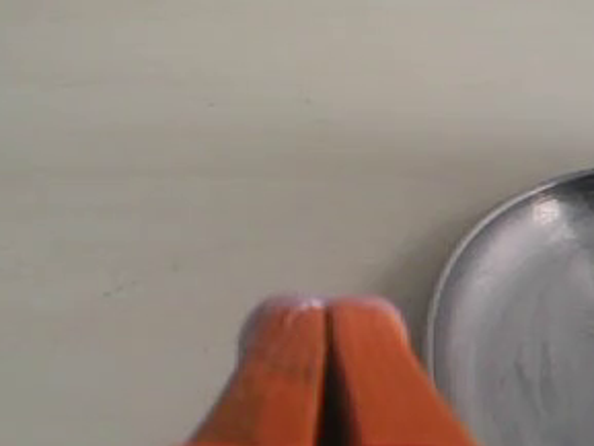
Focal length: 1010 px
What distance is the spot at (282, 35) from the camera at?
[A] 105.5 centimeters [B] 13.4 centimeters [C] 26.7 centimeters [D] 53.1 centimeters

[D]

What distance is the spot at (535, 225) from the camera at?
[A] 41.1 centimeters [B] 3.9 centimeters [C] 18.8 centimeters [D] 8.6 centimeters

[A]

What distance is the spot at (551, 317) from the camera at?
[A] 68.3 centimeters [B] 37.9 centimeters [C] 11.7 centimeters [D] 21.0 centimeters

[B]

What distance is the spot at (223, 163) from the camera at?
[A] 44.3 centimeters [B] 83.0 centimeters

[A]

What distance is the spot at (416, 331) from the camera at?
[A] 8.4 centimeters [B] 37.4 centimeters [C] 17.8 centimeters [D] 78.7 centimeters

[B]

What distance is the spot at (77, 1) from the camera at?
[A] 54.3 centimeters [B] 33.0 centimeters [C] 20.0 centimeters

[A]

